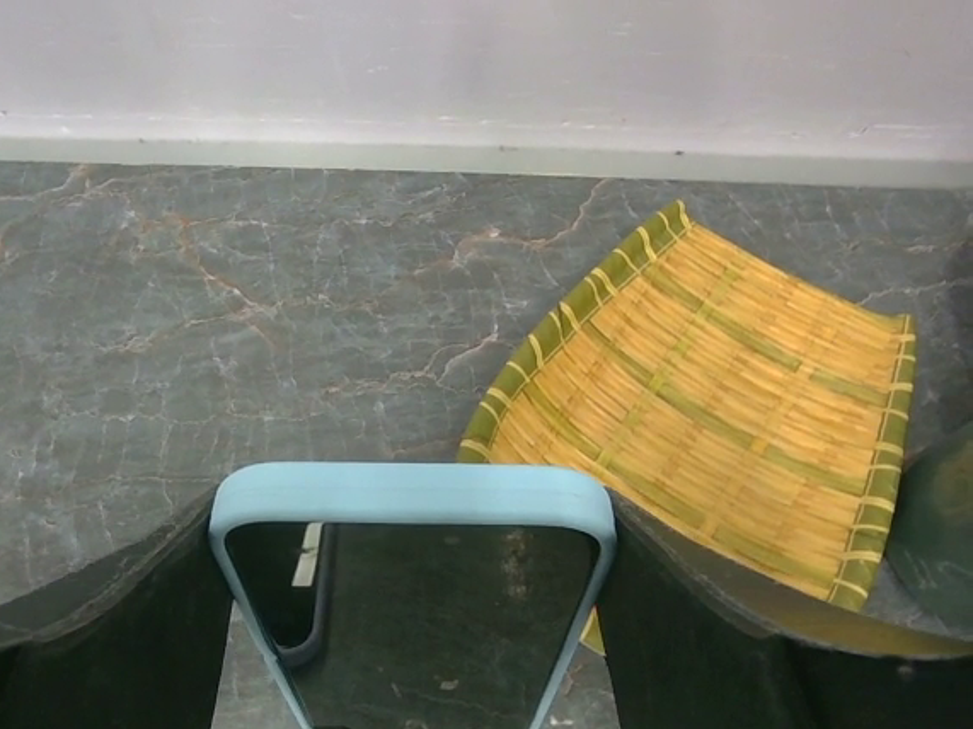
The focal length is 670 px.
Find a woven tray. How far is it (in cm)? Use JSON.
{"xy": [736, 399], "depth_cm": 31.1}
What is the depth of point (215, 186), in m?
0.382
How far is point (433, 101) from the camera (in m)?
0.384
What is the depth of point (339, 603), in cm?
13.6
